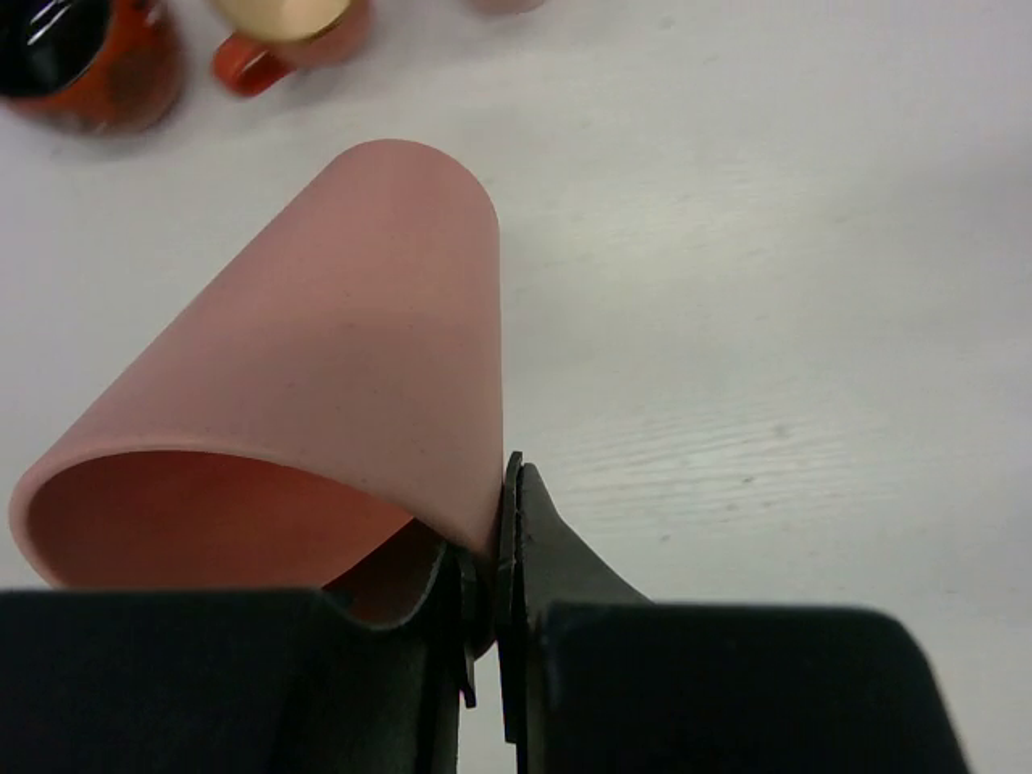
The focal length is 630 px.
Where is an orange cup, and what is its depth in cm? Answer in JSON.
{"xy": [281, 39], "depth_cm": 23.5}
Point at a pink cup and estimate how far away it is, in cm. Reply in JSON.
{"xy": [313, 407], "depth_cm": 9.5}
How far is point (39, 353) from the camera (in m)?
0.300
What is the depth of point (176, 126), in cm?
28.9
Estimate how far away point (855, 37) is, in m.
0.290
